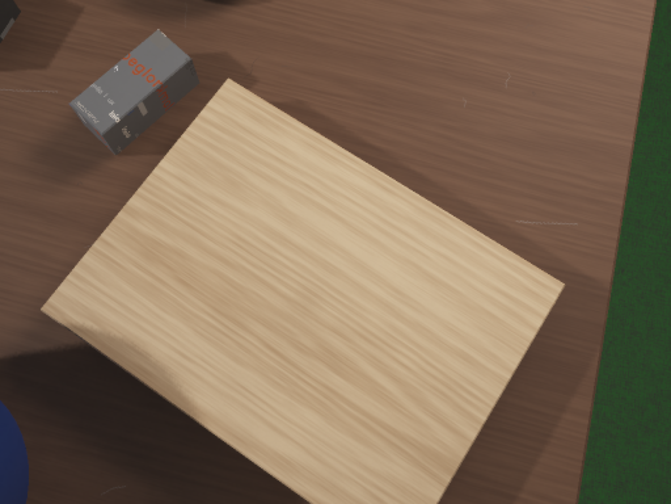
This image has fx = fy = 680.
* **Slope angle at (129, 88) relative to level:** 0 degrees
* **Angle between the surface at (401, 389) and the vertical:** 90 degrees
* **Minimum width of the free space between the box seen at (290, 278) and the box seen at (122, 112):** 2.6 cm
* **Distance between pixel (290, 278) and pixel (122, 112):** 13.5 cm
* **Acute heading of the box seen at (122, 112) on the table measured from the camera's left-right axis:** 46 degrees
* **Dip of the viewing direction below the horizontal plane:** 73 degrees
